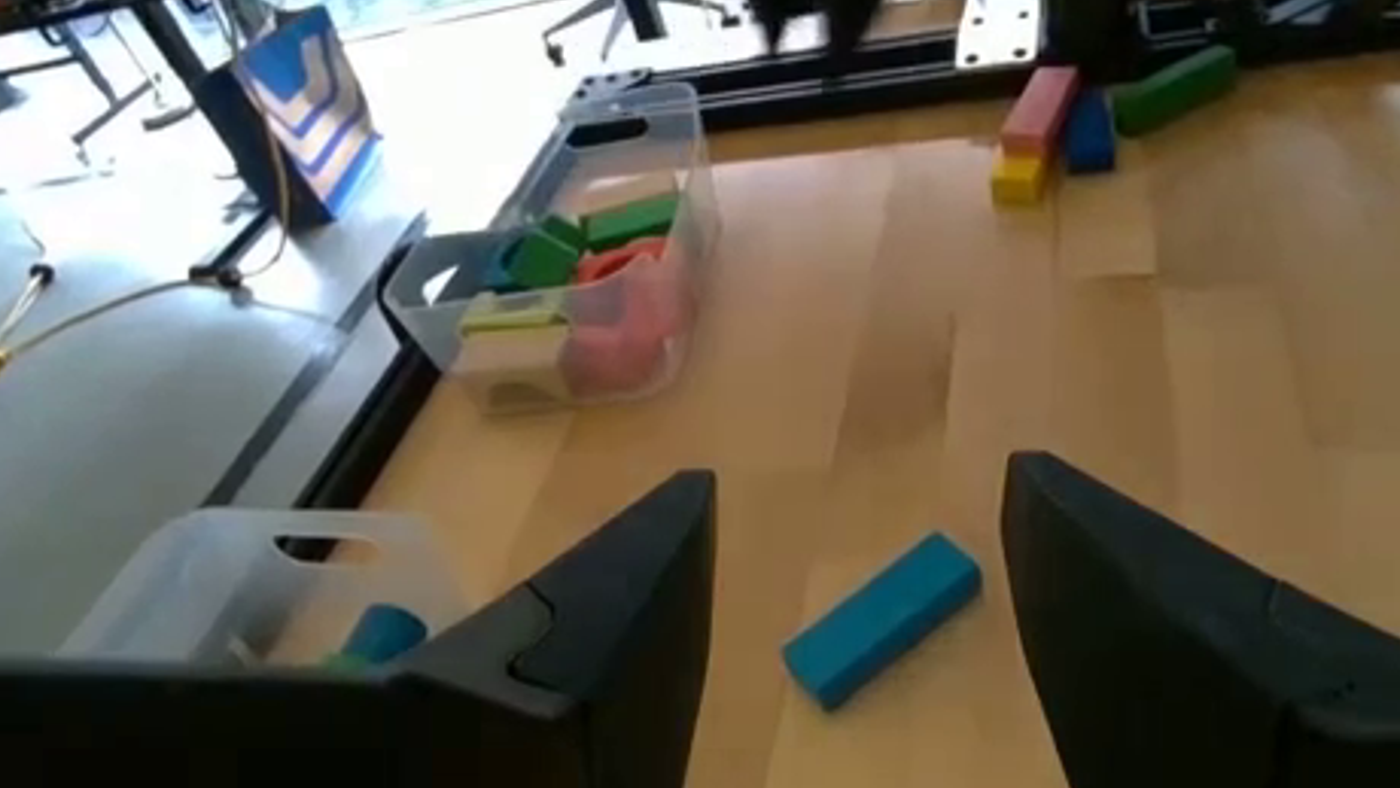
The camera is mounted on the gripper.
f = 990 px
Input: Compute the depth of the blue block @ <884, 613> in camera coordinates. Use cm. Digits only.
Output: 35.4
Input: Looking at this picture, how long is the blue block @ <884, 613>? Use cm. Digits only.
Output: 7.8
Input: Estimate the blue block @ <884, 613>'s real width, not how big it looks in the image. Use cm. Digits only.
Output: 2.7
